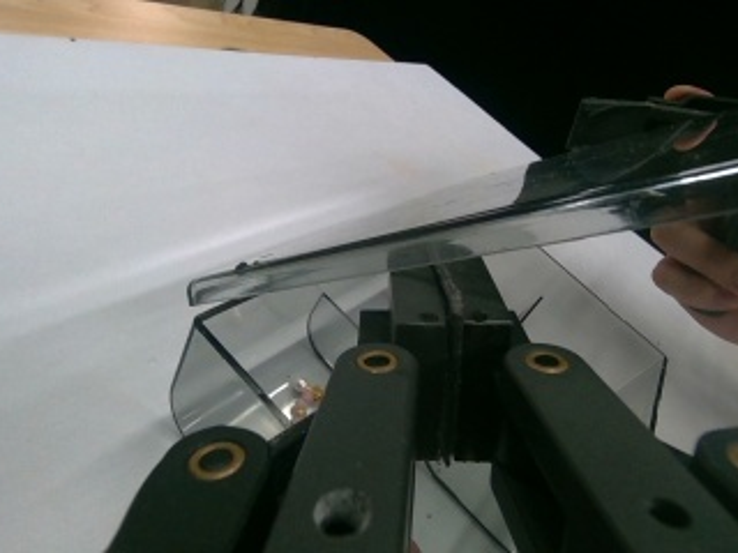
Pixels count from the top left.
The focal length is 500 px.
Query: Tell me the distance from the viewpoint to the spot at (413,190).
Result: It's about 336 millimeters away.
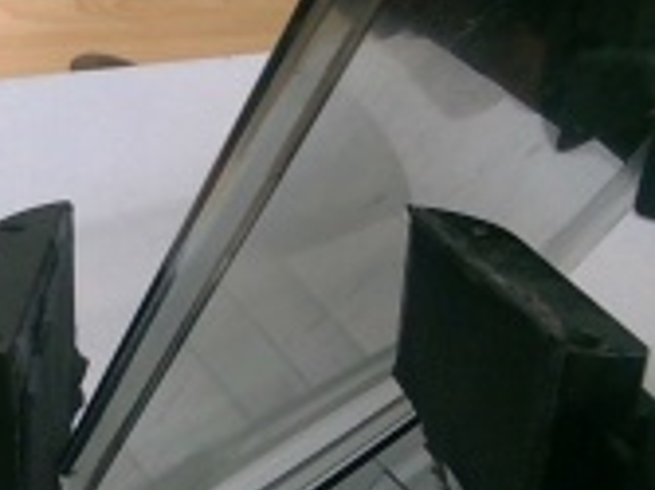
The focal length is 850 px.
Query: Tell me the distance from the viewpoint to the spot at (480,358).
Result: It's about 86 millimeters away.
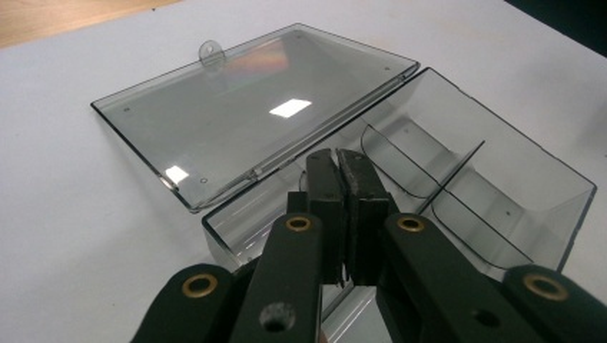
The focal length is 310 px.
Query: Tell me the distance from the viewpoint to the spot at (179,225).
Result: It's about 167 millimeters away.
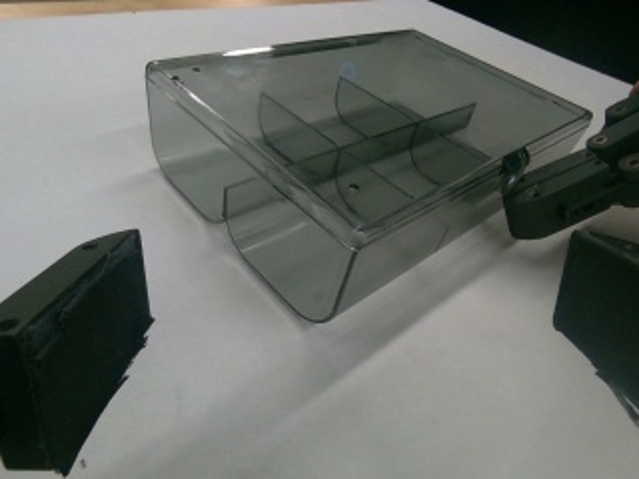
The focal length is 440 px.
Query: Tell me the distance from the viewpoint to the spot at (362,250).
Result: It's about 123 millimeters away.
